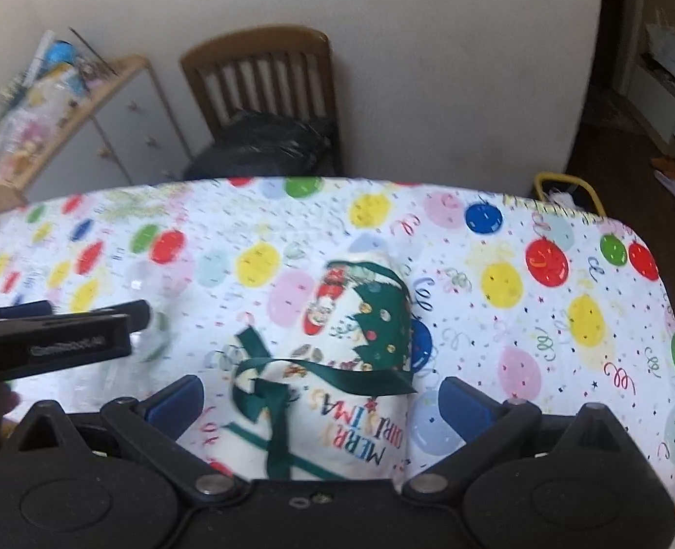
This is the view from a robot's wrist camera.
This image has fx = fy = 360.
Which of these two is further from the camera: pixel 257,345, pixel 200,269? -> I'd go with pixel 200,269.
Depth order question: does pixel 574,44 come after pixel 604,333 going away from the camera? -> yes
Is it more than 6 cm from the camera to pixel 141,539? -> no
